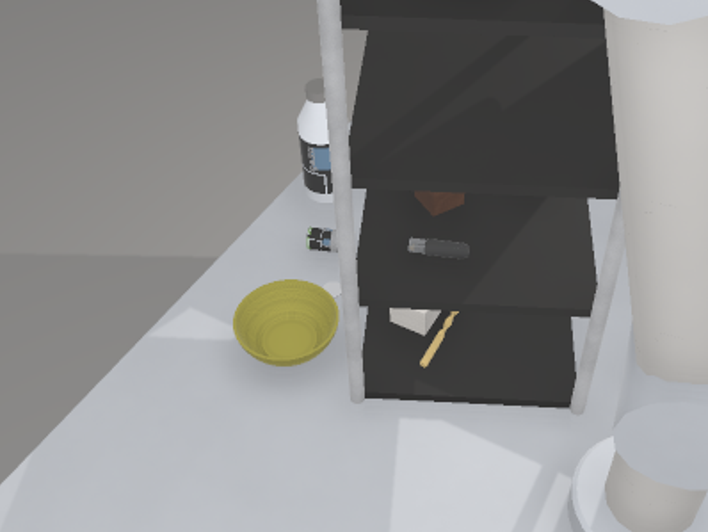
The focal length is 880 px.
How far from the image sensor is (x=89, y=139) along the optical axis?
2407mm

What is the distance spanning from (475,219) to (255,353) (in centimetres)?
25.5

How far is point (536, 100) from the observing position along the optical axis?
73.7cm

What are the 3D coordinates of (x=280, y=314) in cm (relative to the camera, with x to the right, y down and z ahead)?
(-7.9, 5.2, 95.8)

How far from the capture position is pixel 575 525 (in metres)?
0.76

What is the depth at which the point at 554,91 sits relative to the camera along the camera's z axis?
74.4 centimetres

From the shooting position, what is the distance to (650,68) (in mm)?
430

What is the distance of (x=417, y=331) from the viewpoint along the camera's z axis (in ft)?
3.04

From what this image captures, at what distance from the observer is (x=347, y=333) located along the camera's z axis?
2.639 ft

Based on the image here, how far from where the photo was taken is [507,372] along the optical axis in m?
0.89

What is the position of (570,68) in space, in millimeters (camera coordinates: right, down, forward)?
(192, -175, 767)

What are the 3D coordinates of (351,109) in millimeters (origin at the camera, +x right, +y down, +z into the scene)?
(-6, -436, 2457)

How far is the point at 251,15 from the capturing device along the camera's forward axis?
282.2cm
